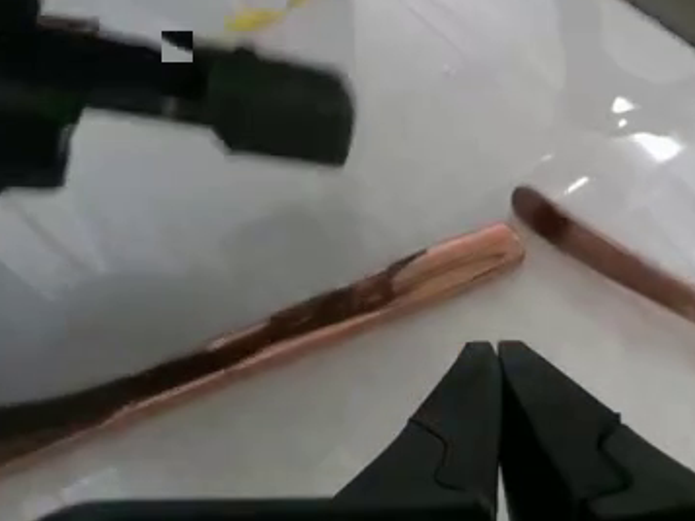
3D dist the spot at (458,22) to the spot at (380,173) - 9.2 cm
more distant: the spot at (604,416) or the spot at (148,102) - The spot at (148,102)
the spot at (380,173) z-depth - 20.4 cm
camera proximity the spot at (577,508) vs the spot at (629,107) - The spot at (577,508)
